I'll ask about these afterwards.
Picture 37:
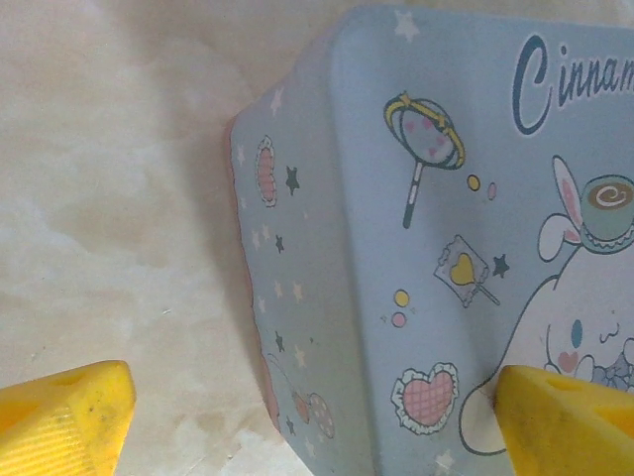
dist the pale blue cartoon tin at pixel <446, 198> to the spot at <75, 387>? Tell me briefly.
0.083 meters or so.
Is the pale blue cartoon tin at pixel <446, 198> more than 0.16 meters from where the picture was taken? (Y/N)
N.
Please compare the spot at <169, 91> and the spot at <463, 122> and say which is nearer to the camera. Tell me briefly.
The spot at <463, 122>, I think.
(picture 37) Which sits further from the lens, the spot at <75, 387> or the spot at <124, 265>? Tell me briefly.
the spot at <124, 265>
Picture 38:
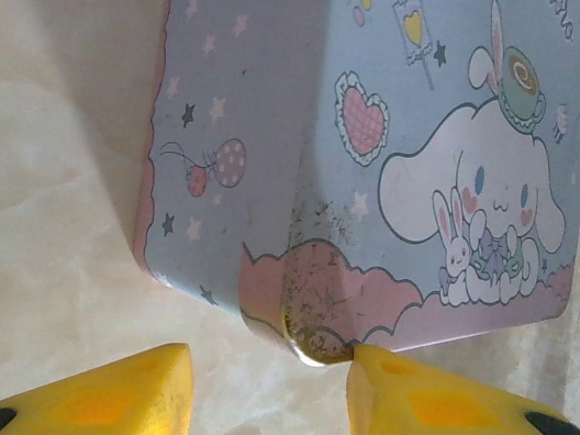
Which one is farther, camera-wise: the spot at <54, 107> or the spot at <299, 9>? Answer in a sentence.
It's the spot at <54, 107>.
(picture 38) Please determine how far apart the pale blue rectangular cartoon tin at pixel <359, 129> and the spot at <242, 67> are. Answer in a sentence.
That's roughly 0.030 meters.
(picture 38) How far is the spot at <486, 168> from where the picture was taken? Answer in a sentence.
The depth is 0.127 meters.
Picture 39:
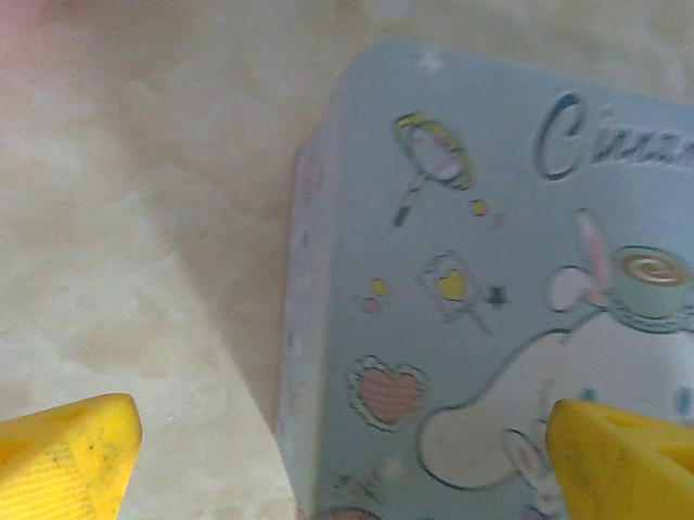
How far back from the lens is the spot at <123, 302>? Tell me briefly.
0.147 meters or so.
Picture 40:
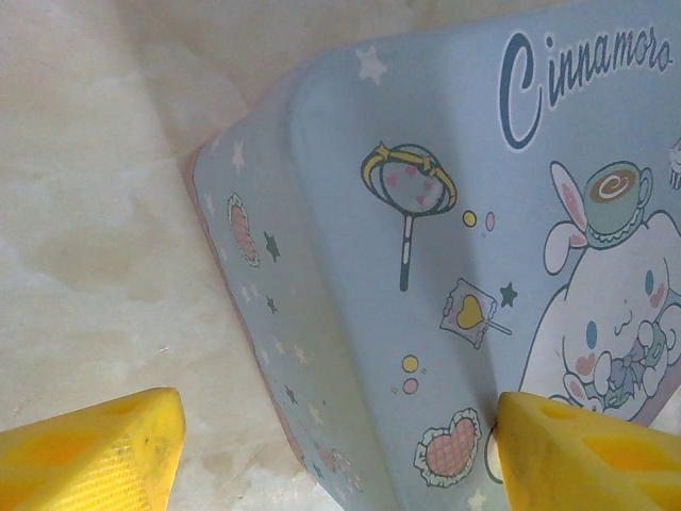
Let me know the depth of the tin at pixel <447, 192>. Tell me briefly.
Depth: 0.078 meters.
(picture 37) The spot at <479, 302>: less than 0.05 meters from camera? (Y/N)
N.
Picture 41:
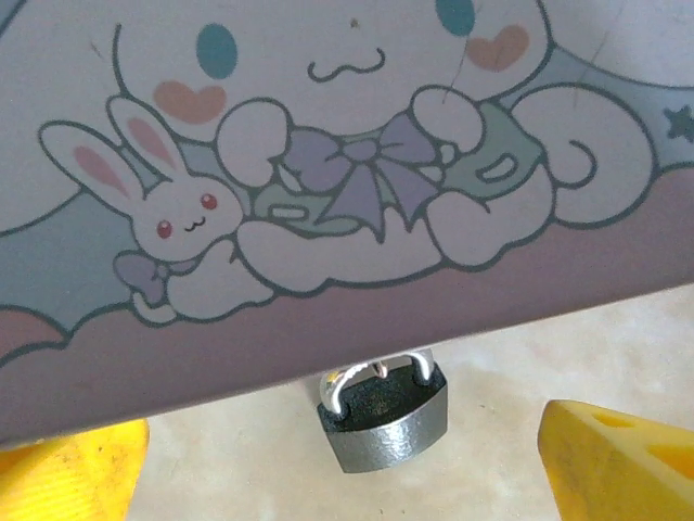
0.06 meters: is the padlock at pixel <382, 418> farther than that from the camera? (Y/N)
Y.
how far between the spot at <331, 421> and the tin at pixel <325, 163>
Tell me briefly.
0.073 meters
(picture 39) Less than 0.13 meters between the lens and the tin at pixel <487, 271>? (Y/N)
Y.
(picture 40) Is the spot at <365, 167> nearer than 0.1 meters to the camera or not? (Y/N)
Y.
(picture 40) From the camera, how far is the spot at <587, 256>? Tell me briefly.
0.106 meters from the camera.
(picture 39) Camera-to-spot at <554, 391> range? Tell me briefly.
About 0.108 meters from the camera.
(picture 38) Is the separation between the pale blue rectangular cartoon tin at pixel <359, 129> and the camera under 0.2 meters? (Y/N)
Y.
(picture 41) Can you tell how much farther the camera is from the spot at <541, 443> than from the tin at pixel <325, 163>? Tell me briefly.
Approximately 0.038 meters.
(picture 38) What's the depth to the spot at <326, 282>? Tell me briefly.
Approximately 0.085 meters.
